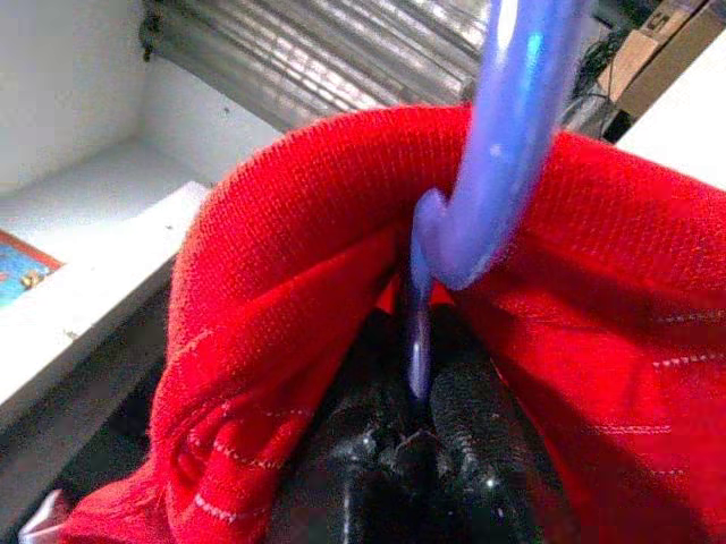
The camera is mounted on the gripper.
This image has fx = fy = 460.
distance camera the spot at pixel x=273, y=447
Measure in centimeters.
6.6 centimeters
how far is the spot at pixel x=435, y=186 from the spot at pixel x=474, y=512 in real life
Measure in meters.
0.042 meters
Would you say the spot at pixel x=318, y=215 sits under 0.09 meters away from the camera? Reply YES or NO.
YES
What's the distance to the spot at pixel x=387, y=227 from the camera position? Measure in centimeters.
6.9 centimeters
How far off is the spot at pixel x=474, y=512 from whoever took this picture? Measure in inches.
2.1 inches
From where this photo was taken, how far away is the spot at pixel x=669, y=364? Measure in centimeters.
7.9 centimeters
